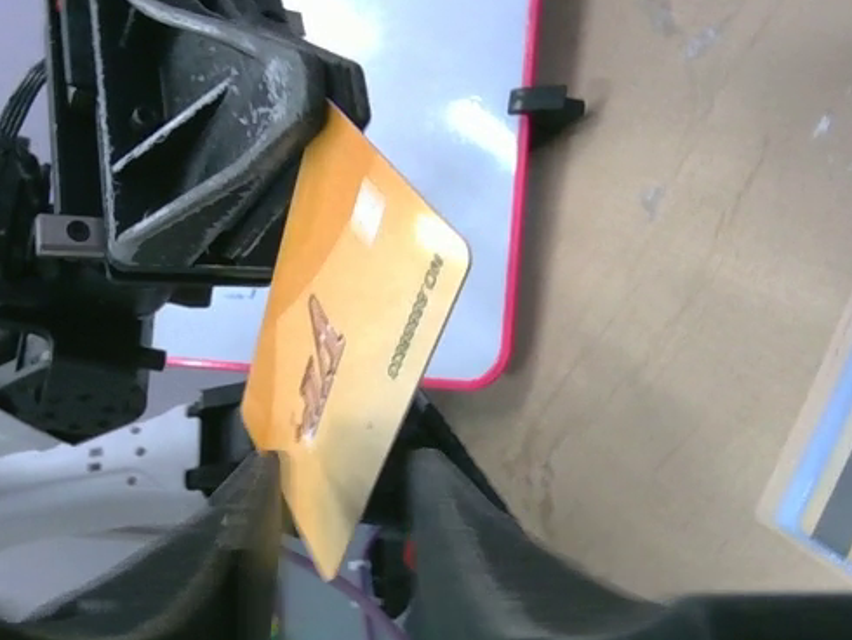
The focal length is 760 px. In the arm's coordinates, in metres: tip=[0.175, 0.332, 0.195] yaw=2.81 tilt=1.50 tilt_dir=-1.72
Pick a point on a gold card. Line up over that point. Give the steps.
Gold card: at (374, 256)
Spot straight below the gripper: (346, 463)
Gap right in the image ≈ 0.036 m
Gap up in the image ≈ 0.022 m
Image right, in the arm's axes = (cos(yaw), sin(yaw)) = (cos(2.81), sin(2.81)) = (-0.946, 0.326)
Image up, in the arm's axes = (-sin(yaw), cos(yaw)) = (-0.326, -0.946)
Move = gap right × image right + gap up × image up = 0.036 × (-0.946, 0.326) + 0.022 × (-0.326, -0.946) = (-0.041, -0.009) m
New position = tip + move = (0.175, 0.332) + (-0.041, -0.009) = (0.134, 0.323) m
Distance to move = √((-0.041)² + (-0.009)²) = 0.042 m
Lined up before the move (within 0.02 m)? 0.042 ≥ 0.02, so no
